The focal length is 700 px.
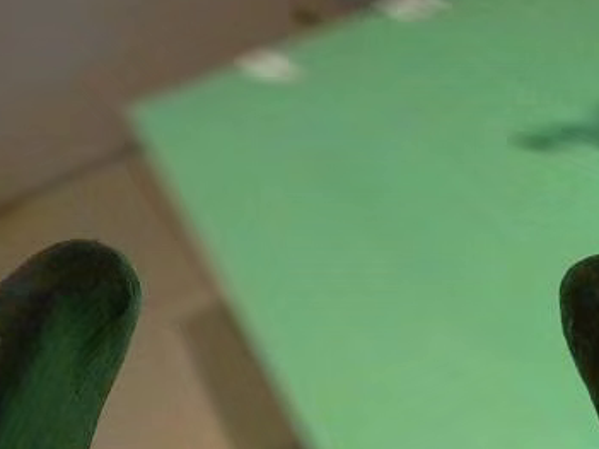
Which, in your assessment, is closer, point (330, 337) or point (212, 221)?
point (330, 337)

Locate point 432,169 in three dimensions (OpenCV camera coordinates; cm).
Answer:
(7.9, -3.2, 41.3)

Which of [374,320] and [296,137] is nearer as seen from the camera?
[374,320]

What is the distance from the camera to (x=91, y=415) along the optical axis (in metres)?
0.092

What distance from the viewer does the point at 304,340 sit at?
0.341m

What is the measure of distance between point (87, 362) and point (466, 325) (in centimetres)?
26.5

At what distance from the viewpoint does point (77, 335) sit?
83 mm

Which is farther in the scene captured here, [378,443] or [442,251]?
[442,251]

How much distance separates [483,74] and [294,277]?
210 mm

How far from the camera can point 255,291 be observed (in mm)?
372

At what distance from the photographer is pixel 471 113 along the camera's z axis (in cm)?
44.4

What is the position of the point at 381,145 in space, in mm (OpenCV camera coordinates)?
(52, -49, 439)

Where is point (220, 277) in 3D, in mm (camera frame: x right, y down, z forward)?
(-44, 30, 388)

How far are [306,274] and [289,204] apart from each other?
5.9cm

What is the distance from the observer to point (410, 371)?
1.038 ft

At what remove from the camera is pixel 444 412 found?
0.978ft

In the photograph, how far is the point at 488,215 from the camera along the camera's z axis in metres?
0.376

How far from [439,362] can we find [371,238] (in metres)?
0.089

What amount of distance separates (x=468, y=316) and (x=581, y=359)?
23.9 cm

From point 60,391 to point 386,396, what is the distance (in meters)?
0.247

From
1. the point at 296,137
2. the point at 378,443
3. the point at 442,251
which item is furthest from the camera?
the point at 296,137

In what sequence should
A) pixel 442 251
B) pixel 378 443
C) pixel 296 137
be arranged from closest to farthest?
pixel 378 443 < pixel 442 251 < pixel 296 137

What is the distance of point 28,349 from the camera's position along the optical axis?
0.071m
